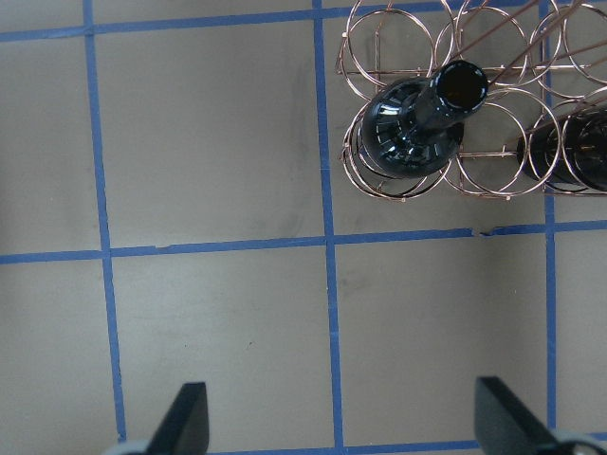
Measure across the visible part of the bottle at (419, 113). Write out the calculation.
Physical size ≈ 6.5 cm
Endpoints: (379, 92), (462, 137)
Size in pixels = √((462 - 379)² + (137 - 92)²) = 94 px
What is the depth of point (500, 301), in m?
0.48
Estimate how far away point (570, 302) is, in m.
0.48
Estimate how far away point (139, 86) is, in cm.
46.5
